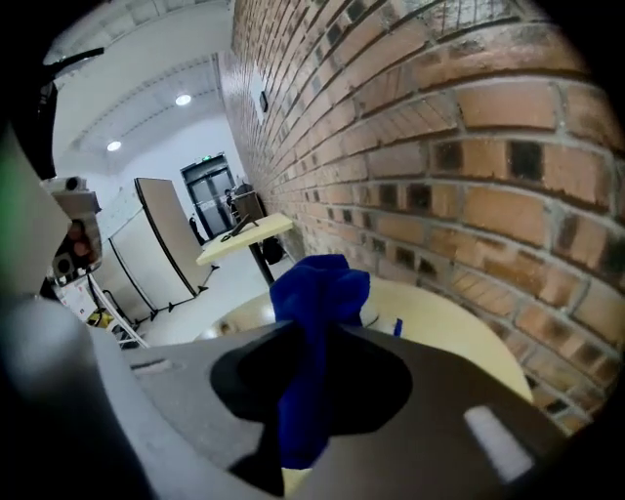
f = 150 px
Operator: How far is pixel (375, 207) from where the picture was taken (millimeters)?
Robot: Roughly 305 millimeters.
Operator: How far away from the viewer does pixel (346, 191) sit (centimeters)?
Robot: Approximately 37.3 centimeters.
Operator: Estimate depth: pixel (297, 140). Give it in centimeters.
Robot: Pixel (297, 140) sits about 47.7 centimeters away.
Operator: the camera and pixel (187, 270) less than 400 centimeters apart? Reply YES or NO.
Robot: YES.
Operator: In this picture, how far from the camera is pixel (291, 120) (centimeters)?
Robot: Pixel (291, 120) sits about 44.3 centimeters away.
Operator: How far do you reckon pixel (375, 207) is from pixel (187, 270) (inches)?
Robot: Straight line: 101.9 inches.
